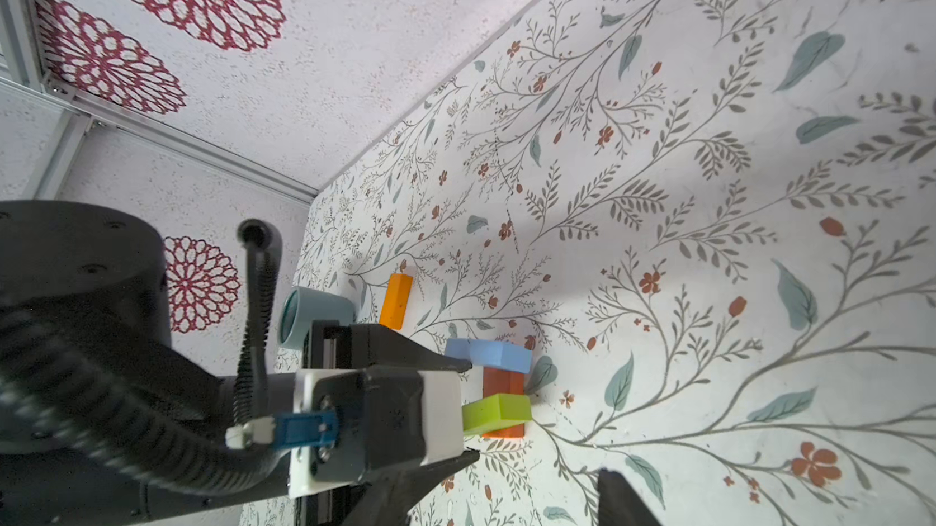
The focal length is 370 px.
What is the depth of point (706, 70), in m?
0.232
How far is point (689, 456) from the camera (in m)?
0.187
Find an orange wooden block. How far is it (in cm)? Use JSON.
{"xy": [500, 379], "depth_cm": 27.0}
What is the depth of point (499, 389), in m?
0.269
